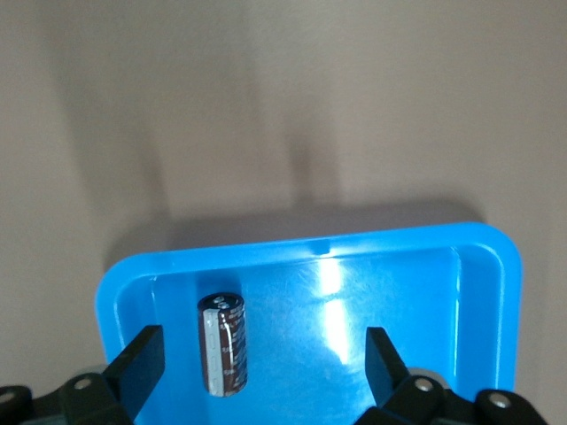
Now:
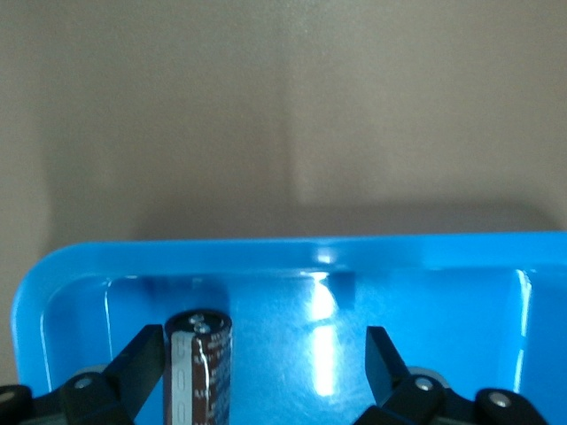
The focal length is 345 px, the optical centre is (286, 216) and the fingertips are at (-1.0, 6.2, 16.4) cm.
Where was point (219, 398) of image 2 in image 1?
[239, 352]
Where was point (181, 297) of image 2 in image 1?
[206, 285]
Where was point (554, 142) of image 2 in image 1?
[472, 153]
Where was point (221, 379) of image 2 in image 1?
[239, 339]
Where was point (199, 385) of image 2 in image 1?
[225, 344]
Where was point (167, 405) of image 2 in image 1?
[204, 359]
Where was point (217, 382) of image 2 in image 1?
[237, 342]
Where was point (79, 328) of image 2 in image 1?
[137, 311]
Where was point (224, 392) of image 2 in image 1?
[242, 348]
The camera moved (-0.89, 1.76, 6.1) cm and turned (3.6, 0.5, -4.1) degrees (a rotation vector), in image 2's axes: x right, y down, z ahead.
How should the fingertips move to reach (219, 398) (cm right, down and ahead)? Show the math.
Match in image 1: (239, 352)
Lens distortion: small
With the camera's turn undone = (239, 352) rotated by (-3.6, -0.5, 4.1) degrees = (224, 374)
Disparity in y = 374 - 398 = -24 px
Pixels from centre = 374 - 216 = 158 px
Depth = (focal length * move down - pixels from centre * move ahead) / disparity = (345 * 1.76 - 158 * 6.1) / (-24) = (607.2 - 963.8) / (-24) = -356.6 / (-24) = 14.9 cm
Right of the camera = (x - centre x) * depth / focal length = (219 - 286) * 14.9 / 345 = -2.9 cm
Down from the camera = (y - centre y) * depth / focal length = (398 - 216) * 14.9 / 345 = 7.9 cm
From the fingertips = (right, down, depth) - fingertips = (-2.9, 7.9, 14.9) - (-1.0, 6.2, 16.4) = (-1.9, 1.7, -1.5) cm
If I closed now, would that point be between the fingertips? maybe
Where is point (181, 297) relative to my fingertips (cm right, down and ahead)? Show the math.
Match in image 1: (206, 285)
Lens distortion: small
With the camera's turn undone = (206, 285) rotated by (-3.6, -0.5, 4.1) degrees = (196, 302)
Disparity in x = 196 - 181 = 15 px
Pixels from centre = 196 - 286 = -90 px
Depth = (focal length * move right - pixels from centre * move ahead) / disparity = (345 * (-0.89) - (-90) * 6.1) / 15 = (-307.05 - (-549)) / 15 = 241.95 / 15 = 16.1 cm
Right of the camera = (x - centre x) * depth / focal length = (181 - 286) * 16.1 / 345 = -4.9 cm
Down from the camera = (y - centre y) * depth / focal length = (297 - 216) * 16.1 / 345 = 3.8 cm
From the fingertips = (right, down, depth) - fingertips = (-4.9, 3.8, 16.1) - (-1.0, 6.2, 16.4) = (-3.9, -2.4, -0.3) cm
If I closed now, would that point be between the fingertips? no
